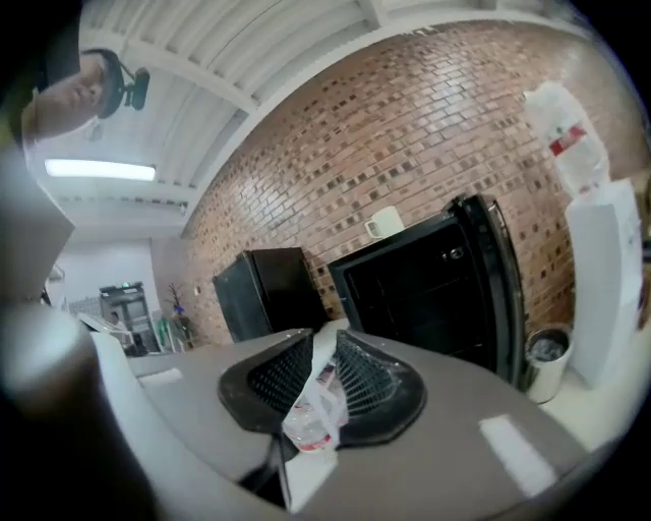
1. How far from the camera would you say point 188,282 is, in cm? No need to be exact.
Roughly 188 cm from the viewpoint.
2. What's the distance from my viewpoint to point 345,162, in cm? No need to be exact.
Point 345,162 sits about 77 cm away.
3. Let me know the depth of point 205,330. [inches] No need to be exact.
69 in.
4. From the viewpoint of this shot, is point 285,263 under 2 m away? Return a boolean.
True
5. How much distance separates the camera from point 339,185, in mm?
Around 798 mm.
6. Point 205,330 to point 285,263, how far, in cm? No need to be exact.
Somewhere around 209 cm.
